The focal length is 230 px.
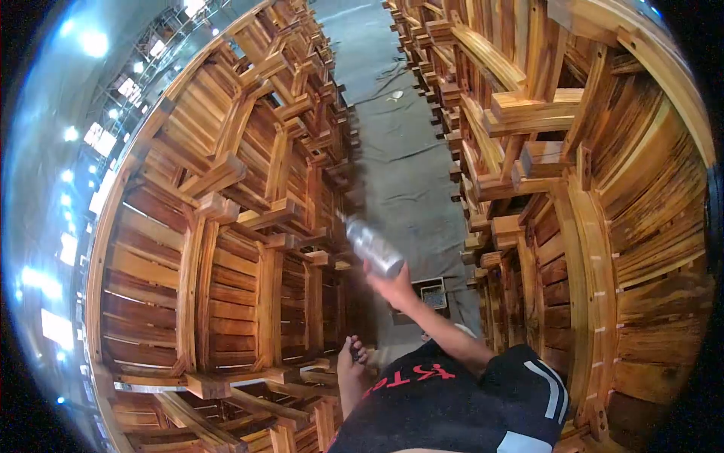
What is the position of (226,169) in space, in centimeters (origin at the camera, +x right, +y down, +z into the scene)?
(-41.3, -14.9, 57.2)

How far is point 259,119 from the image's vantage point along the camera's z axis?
2.941 ft

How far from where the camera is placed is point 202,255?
48.8 cm

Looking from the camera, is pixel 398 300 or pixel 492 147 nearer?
pixel 398 300

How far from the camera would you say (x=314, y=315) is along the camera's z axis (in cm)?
100.3

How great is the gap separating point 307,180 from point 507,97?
103.4 cm

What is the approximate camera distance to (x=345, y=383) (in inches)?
17.45

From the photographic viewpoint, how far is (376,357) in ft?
4.21

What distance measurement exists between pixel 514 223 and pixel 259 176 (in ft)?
2.94

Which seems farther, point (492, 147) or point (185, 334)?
point (492, 147)

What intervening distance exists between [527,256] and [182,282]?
885 mm

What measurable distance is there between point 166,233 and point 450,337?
27.65 inches

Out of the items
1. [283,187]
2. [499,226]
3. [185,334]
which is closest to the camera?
[185,334]

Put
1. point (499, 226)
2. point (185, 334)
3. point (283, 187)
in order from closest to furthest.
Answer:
point (185, 334) < point (499, 226) < point (283, 187)

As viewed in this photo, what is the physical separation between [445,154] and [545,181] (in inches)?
64.71

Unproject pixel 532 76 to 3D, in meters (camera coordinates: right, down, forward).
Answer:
(0.289, -0.255, 0.272)

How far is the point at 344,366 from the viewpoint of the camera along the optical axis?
47.7 cm

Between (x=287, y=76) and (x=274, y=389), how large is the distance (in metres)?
1.72

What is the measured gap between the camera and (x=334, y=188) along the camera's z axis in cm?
141.6

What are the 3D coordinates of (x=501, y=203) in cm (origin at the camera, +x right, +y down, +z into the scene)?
(46.9, -6.0, 72.0)

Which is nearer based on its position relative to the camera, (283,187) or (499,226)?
(499,226)

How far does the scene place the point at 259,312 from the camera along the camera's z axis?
2.165ft

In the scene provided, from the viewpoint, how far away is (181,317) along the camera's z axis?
1.234 feet
